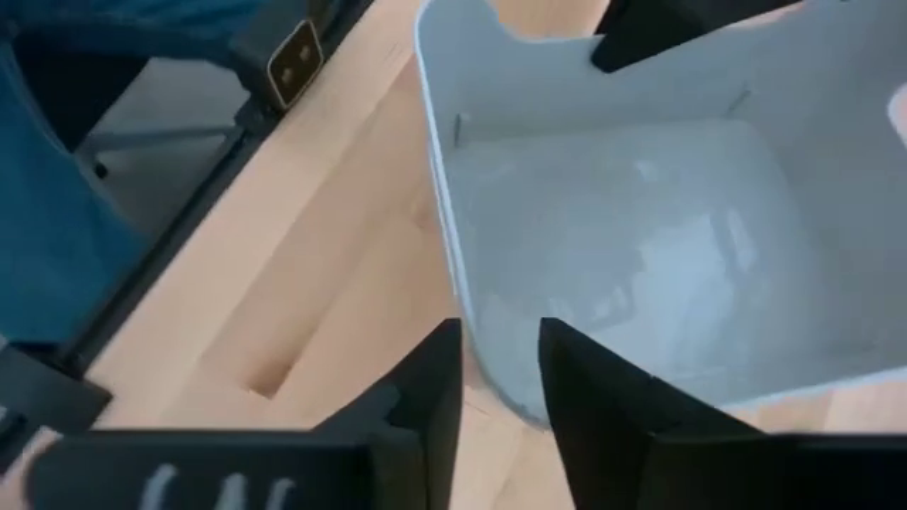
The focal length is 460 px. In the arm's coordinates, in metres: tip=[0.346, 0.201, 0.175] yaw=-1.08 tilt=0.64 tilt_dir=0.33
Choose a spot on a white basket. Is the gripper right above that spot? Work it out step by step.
White basket: pixel (672, 191)
Where the gripper would land: (441, 364)
Gap right in the picture ≈ 0.103 m
Gap up in the picture ≈ 0.079 m
Picture right, in the arm's axes = (cos(yaw), sin(yaw)) = (cos(-1.08), sin(-1.08)) = (0.471, -0.882)
Picture up, in the arm's axes = (-sin(yaw), cos(yaw)) = (0.882, 0.471)
Move = gap right × picture right + gap up × picture up = 0.103 × (0.471, -0.882) + 0.079 × (0.882, 0.471) = (0.118, -0.054) m
Target = tip + move = (0.346, 0.201) + (0.118, -0.054) = (0.464, 0.147) m
Distance to move = √(0.118² + (-0.054)²) = 0.130 m
Lined up (within 0.02 m)? 0.130 ≥ 0.02, so no
